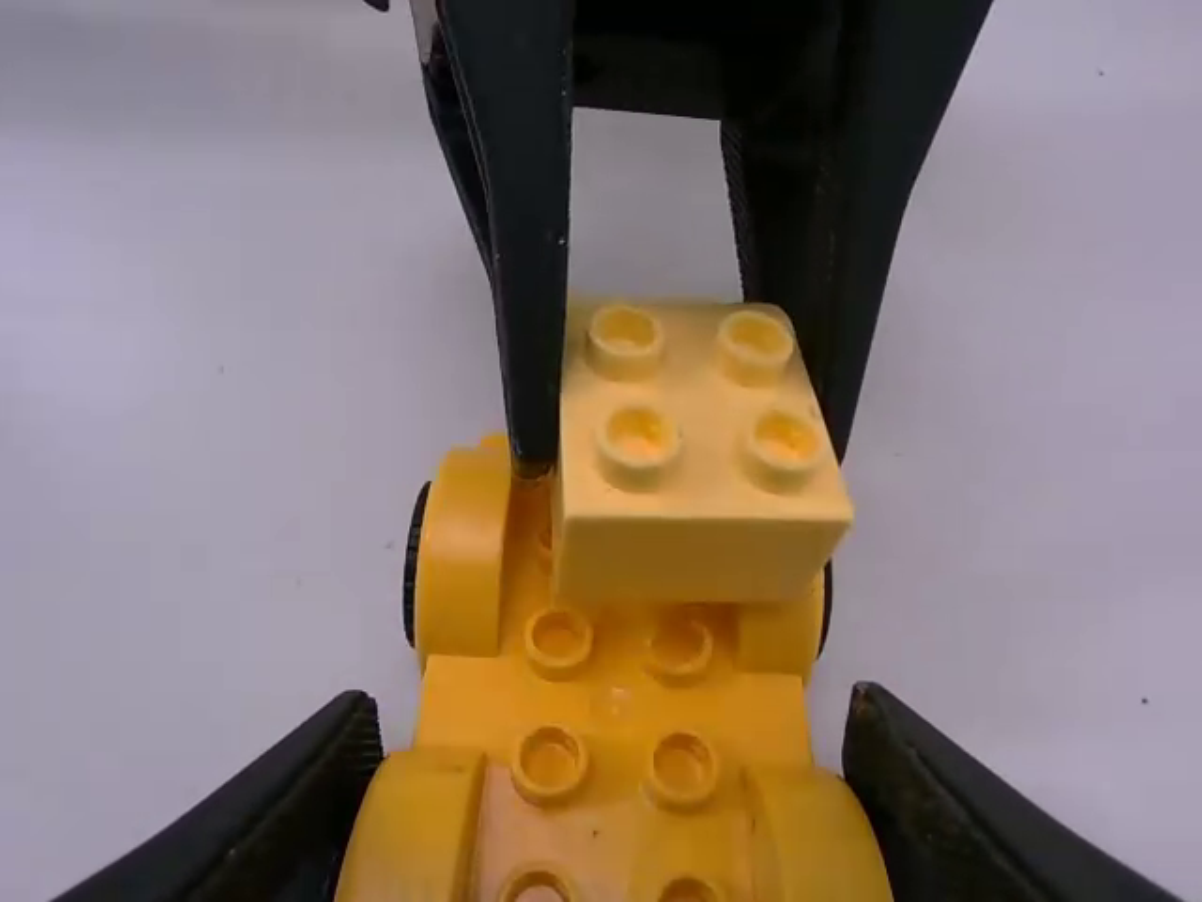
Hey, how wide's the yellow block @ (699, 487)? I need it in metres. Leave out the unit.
0.031
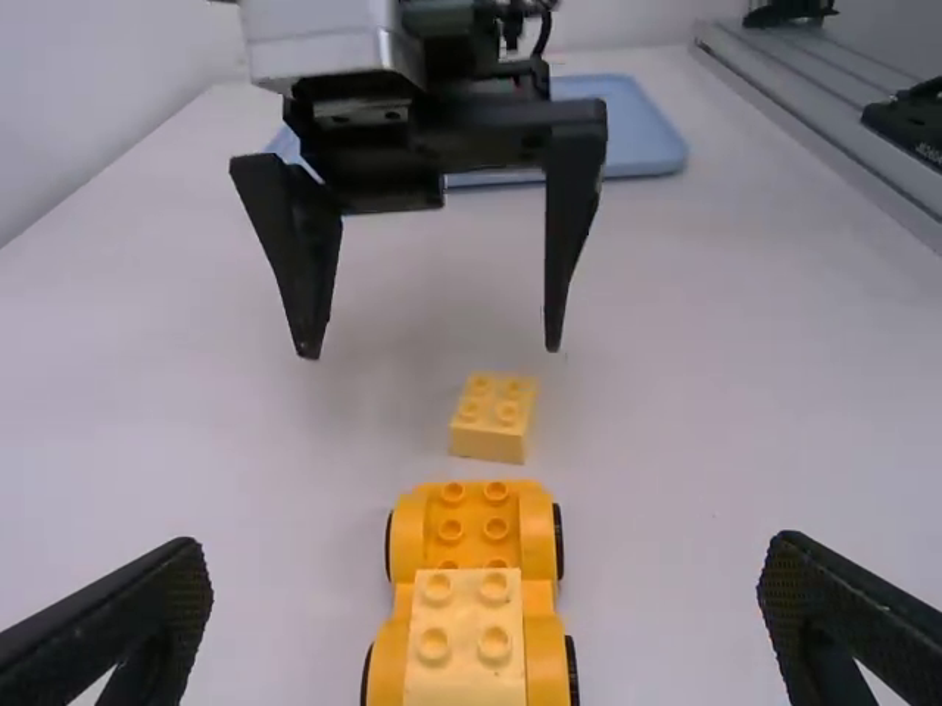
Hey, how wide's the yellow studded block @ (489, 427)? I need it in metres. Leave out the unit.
0.031
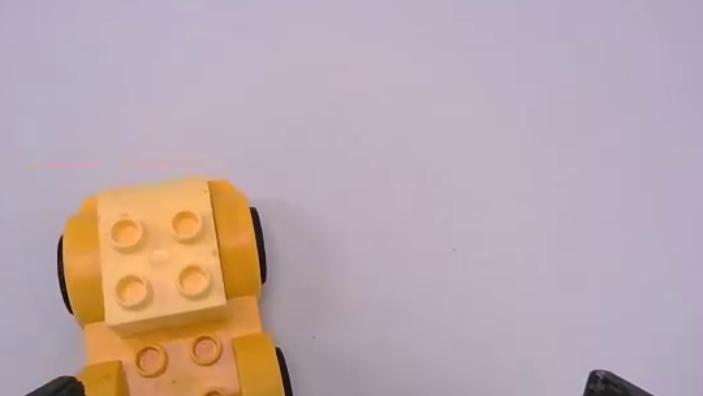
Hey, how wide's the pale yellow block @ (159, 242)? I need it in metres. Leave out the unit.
0.031
